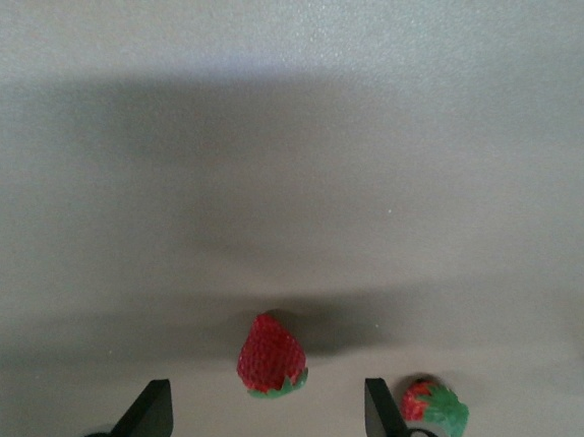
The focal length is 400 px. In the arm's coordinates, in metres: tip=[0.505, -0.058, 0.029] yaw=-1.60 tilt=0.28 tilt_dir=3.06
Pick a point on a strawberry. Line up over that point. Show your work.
Strawberry: pixel (273, 370)
Where the gripper would land: (269, 380)
Offset right in the picture: about 0.001 m
Offset up in the picture: about 0.003 m
Picture right, in the arm's axes = (cos(yaw), sin(yaw)) = (cos(-1.60), sin(-1.60)) = (-0.029, -1.000)
Picture up, in the arm's axes = (-sin(yaw), cos(yaw)) = (1.000, -0.029)
Move = offset right * picture right + offset up * picture up = 0.001 * (-0.029, -1.000) + 0.003 * (1.000, -0.029) = (0.003, -0.001) m
New position = tip + move = (0.505, -0.058) + (0.003, -0.001) = (0.508, -0.059) m
Distance to move = sqrt(0.003^2 + (-0.001)^2) = 0.003 m
Lined up to begin with (within 0.02 m)? 0.003 < 0.02, so yes
